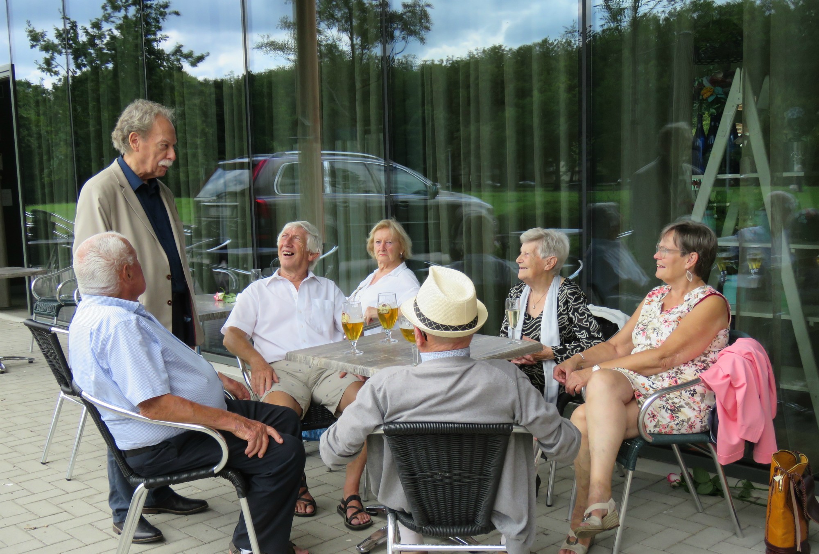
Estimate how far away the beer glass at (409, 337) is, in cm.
295.9
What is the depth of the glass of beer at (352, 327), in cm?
315.8
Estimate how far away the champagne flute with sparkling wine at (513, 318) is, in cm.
323.2
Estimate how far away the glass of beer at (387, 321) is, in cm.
325.6
